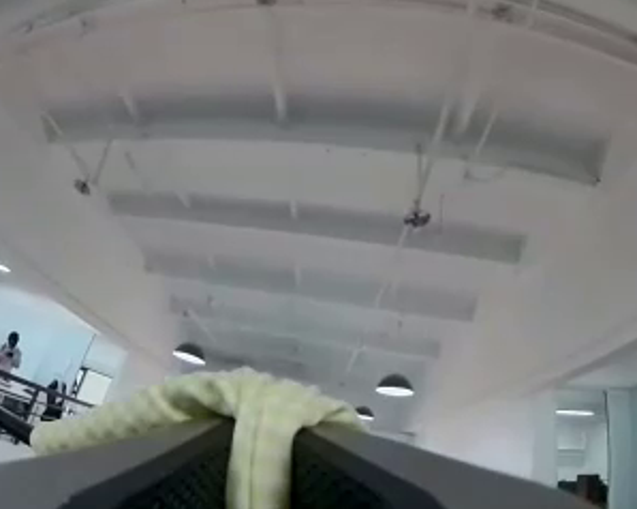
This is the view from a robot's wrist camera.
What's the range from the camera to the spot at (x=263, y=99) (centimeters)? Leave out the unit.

252.8

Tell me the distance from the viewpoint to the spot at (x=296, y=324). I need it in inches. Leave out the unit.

217.3

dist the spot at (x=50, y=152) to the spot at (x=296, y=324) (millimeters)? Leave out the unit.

4519

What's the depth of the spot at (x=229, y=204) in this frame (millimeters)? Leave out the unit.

3826

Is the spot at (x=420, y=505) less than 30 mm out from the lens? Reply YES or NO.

NO.

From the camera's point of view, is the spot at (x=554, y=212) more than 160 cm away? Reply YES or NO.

YES.

